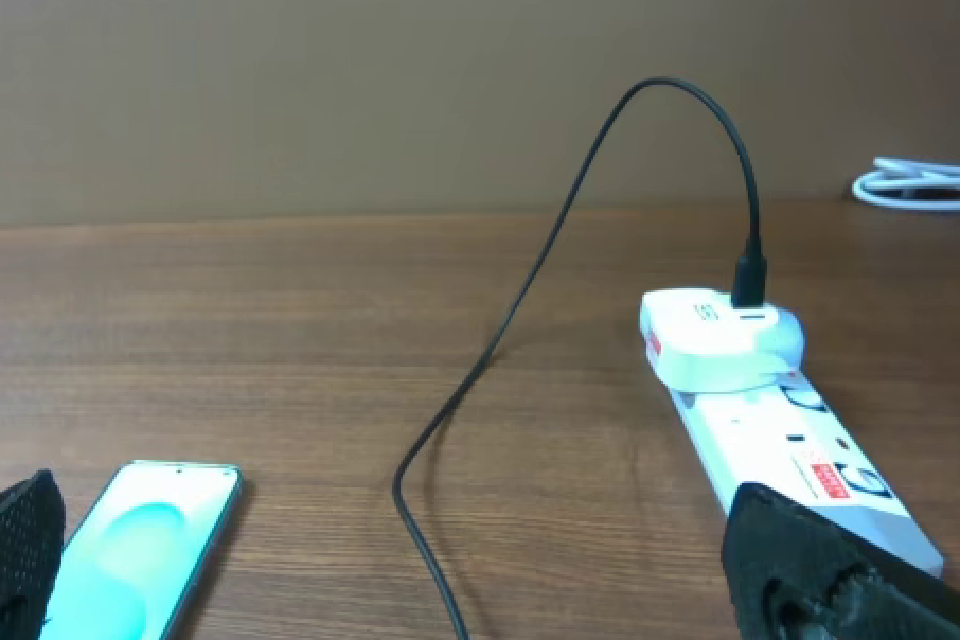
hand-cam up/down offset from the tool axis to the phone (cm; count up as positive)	-17.0
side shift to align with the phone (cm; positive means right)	-11.4
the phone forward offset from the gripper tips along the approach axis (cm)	15.0
